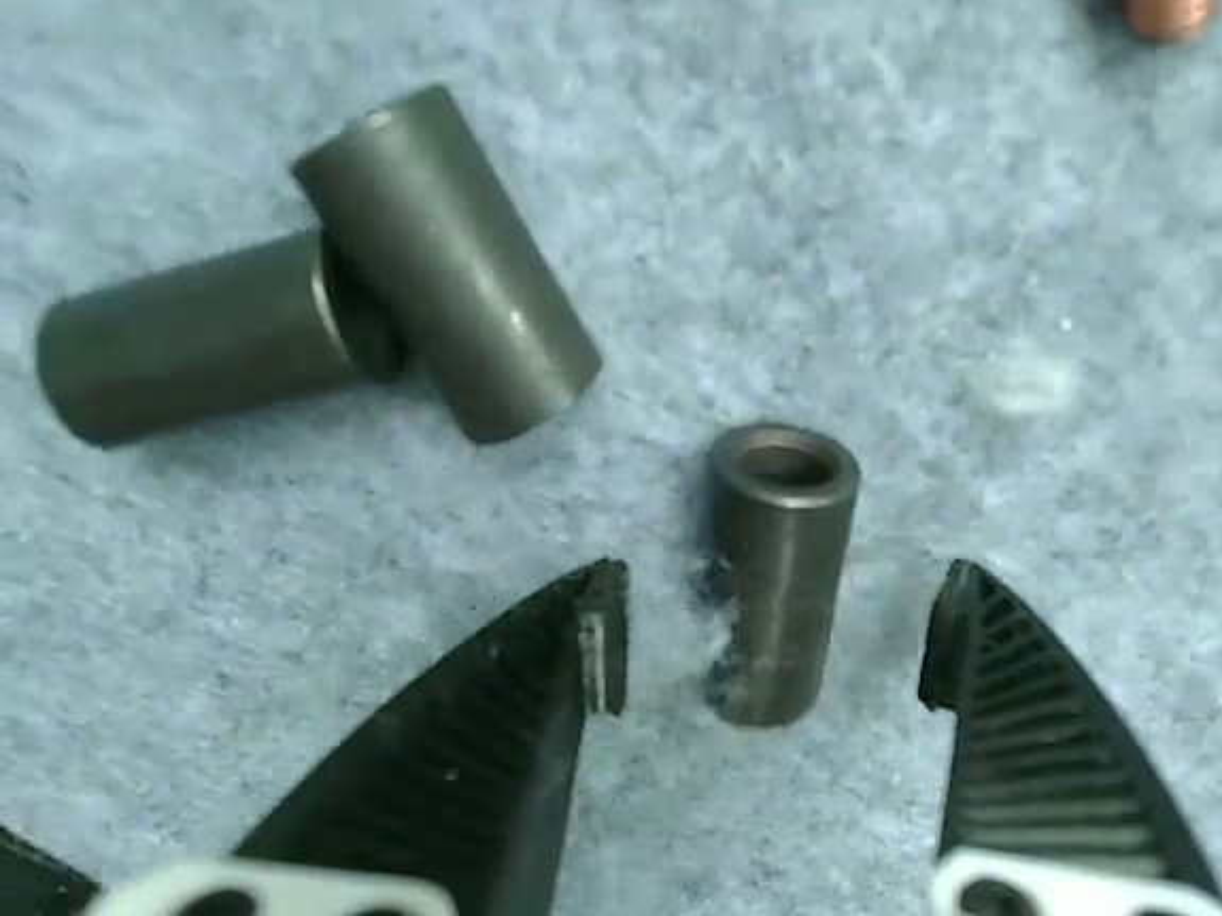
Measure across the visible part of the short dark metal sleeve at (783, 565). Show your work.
Physical size ≈ 3.7 cm
Edges: (783, 426), (783, 725)
Apparent size = 725 - 426 = 299 px
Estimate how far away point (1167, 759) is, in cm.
14.1
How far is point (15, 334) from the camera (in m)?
0.115
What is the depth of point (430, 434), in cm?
12.0
